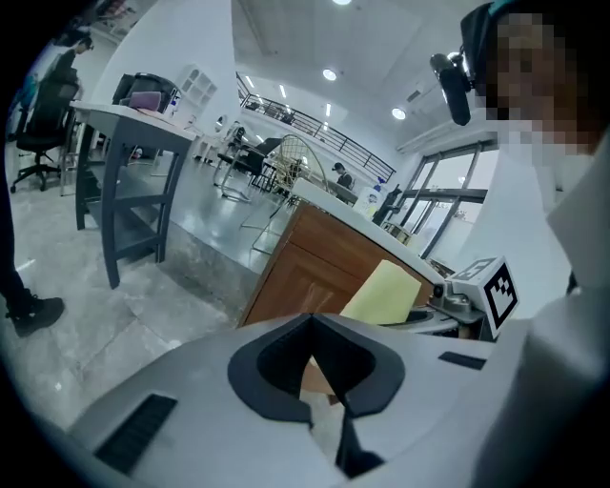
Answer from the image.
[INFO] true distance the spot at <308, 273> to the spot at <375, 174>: 658.8 cm
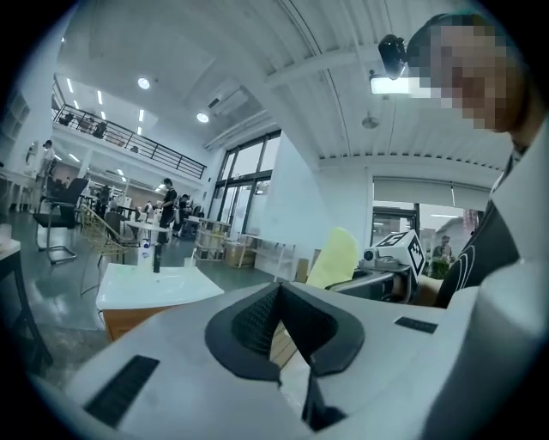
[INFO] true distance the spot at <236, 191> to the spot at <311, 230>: 333.9 cm
